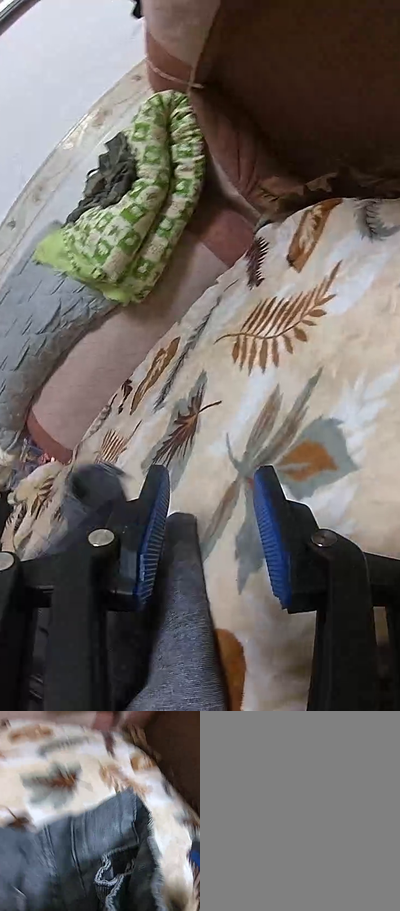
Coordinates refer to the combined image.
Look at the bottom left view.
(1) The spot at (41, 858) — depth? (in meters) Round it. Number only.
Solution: 0.17
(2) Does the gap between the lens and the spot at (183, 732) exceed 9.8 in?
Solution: Yes
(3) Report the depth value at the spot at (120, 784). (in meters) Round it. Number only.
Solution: 0.43
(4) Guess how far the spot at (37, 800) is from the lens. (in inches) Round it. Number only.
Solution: 12
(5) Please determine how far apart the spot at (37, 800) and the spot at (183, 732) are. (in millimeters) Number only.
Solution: 603
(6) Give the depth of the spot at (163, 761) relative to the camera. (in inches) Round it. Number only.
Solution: 24
